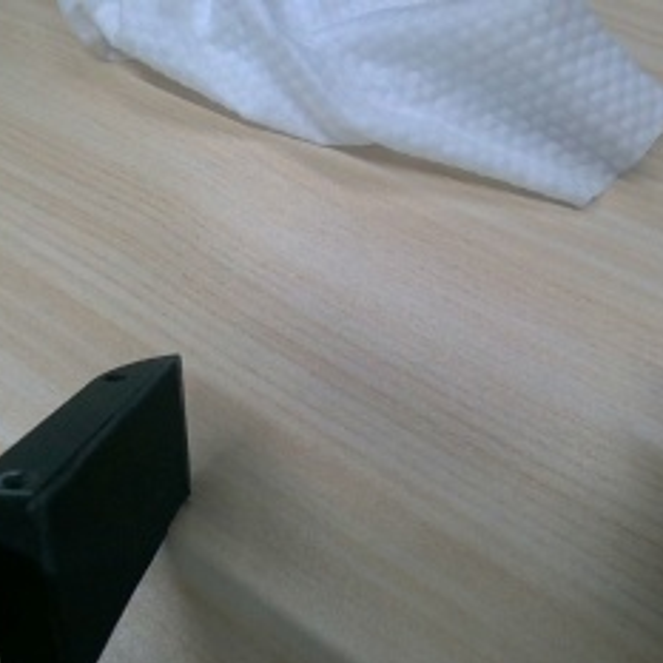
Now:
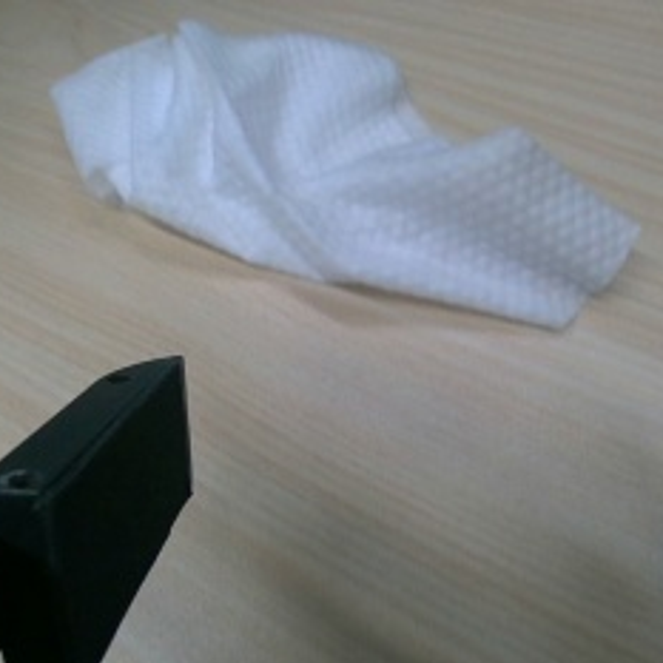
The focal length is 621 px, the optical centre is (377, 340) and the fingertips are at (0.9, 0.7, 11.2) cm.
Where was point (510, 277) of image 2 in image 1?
[533, 149]
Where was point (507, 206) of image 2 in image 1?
[536, 63]
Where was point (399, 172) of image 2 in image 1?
[419, 21]
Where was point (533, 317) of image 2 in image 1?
[554, 191]
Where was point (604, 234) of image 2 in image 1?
[640, 104]
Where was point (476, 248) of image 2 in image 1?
[497, 116]
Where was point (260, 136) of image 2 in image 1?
out of view
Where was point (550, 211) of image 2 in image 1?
[583, 72]
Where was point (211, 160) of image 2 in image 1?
[210, 4]
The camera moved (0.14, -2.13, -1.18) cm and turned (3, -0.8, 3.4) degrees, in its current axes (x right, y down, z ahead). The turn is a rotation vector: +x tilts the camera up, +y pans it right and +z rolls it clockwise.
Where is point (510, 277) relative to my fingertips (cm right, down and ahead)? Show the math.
Match in image 1: (533, 149)
Lens distortion: small
Without the rotation = (533, 149) rotated by (-3, 0.8, -3.4) degrees = (529, 174)
Parallax in y = 174 − 277 = -103 px
Pixels from centre = 174 − 340 = -166 px
Depth = (focal length × move down − pixels from centre × move ahead) ÷ parallax = (621 × (-2.13) − (-166) × (-1.18)) ÷ (-103) = (-1322.73 − 195.88) ÷ (-103) = -1518.61 ÷ (-103) = 14.7 cm
Right of the camera = (x − centre x) × depth ÷ focal length = (510 − 377) × 14.7 ÷ 621 = 3.1 cm
Down from the camera = (y − centre y) × depth ÷ focal length = (277 − 340) × 14.7 ÷ 621 = -1.5 cm
Offset = (right, down, depth) − fingertips = (3.1, -1.5, 14.7) − (0.9, 0.7, 11.2) = (2.2, -2.2, 3.5) cm
Between the fingers? no
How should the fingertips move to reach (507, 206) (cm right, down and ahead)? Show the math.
Match in image 1: (536, 63)
Lens distortion: small
Without the rotation = (536, 63) rotated by (-3, 0.8, -3.4) degrees = (526, 91)
Parallax in y = 91 − 206 = -115 px
Pixels from centre = 91 − 340 = -249 px
Depth = (focal length × move down − pixels from centre × move ahead) ÷ parallax = (621 × (-2.13) − (-249) × (-1.18)) ÷ (-115) = (-1322.73 − 293.82) ÷ (-115) = -1616.55 ÷ (-115) = 14.1 cm
Right of the camera = (x − centre x) × depth ÷ focal length = (507 − 377) × 14.1 ÷ 621 = 3.0 cm
Down from the camera = (y − centre y) × depth ÷ focal length = (206 − 340) × 14.1 ÷ 621 = -3.0 cm
Offset = (right, down, depth) − fingertips = (3.0, -3.0, 14.1) − (0.9, 0.7, 11.2) = (2.1, -3.7, 2.9) cm
Between the fingers? no
